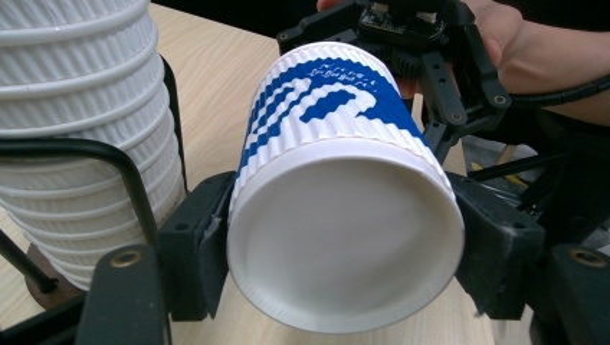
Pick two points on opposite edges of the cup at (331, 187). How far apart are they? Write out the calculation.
True span: about 4.9 cm
Endpoints: (235, 187), (449, 187)
Span in pixels = 449 - 235 = 214 px
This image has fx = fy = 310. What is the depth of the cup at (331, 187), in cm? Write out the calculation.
Distance = focal length * true span / span in pixels = 310 * 4.9 / 214 = 7.1 cm
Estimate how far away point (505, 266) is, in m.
0.066
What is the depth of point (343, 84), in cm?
8.4
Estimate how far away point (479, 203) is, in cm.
7.8
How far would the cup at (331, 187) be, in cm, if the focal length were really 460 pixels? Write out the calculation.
Distance = focal length * true span / span in pixels = 460 * 4.9 / 214 = 10.5 cm
